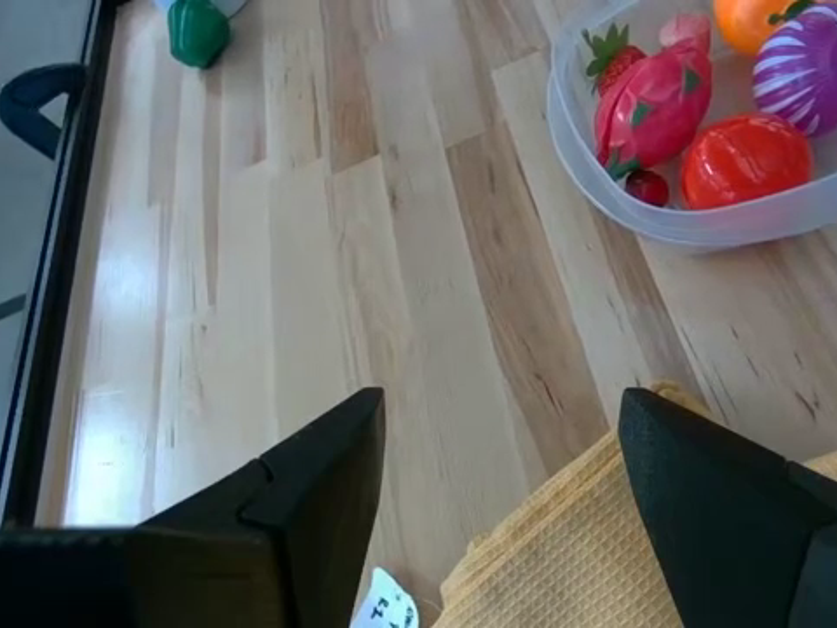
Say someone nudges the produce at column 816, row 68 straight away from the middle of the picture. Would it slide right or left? right
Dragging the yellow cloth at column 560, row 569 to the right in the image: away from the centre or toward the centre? away from the centre
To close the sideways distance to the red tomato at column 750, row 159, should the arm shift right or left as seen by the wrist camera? right
